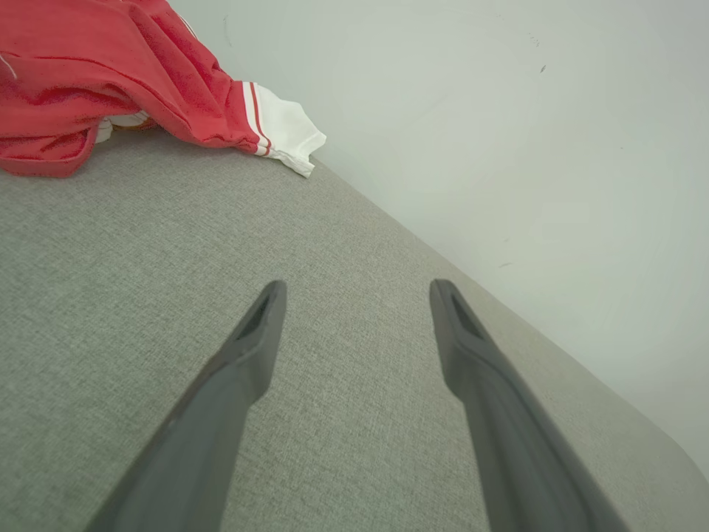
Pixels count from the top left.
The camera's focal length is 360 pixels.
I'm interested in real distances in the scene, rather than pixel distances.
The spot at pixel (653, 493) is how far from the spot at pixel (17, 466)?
530 mm
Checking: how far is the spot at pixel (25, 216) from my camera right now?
178 mm
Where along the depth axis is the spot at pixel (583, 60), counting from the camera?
471 mm
